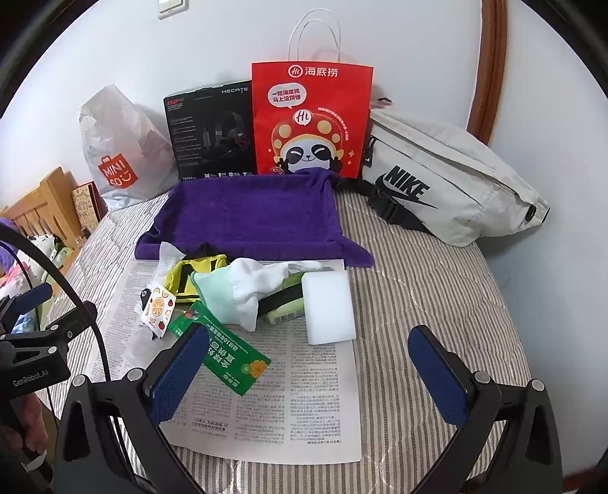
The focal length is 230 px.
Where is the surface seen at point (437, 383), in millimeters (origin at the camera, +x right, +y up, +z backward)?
(52, -50, -73)

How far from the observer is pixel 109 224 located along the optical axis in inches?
16.61

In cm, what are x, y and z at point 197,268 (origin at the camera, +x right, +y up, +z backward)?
(-16.3, -1.6, -31.4)

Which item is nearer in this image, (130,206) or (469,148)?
(469,148)

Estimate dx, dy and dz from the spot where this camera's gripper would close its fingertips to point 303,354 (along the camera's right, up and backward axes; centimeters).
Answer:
(-0.8, -7.5, -12.5)

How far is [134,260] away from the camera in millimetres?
336

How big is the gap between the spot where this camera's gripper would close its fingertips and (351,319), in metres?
0.133

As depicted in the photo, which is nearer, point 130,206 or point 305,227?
point 305,227

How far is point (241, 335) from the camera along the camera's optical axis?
0.268 m

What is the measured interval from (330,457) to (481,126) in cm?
75.2

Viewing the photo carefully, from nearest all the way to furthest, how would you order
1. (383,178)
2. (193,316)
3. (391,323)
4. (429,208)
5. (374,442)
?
1. (374,442)
2. (193,316)
3. (391,323)
4. (429,208)
5. (383,178)

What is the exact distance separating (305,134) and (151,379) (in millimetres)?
470

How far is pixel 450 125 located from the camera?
31.0 cm

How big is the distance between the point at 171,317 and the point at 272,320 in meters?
0.139

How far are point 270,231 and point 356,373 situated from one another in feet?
0.861

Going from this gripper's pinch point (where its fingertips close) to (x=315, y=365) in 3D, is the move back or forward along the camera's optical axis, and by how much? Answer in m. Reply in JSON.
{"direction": "forward", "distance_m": 0.115}

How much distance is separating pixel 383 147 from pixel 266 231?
280 millimetres

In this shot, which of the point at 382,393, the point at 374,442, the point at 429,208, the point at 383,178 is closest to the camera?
the point at 374,442

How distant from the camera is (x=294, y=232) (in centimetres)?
39.1

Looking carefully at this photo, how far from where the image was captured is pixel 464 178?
1.005 ft

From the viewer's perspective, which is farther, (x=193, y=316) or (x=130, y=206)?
(x=130, y=206)

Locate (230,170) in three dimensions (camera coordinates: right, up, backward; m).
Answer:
(-0.183, 0.205, -0.501)

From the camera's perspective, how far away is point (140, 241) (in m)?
0.329

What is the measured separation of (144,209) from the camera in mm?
454

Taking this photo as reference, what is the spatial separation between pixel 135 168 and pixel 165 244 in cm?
26.8

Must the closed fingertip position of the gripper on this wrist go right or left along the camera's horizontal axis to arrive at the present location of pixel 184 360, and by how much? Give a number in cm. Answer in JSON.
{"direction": "left", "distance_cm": 5.3}

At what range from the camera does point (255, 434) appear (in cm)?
18.6
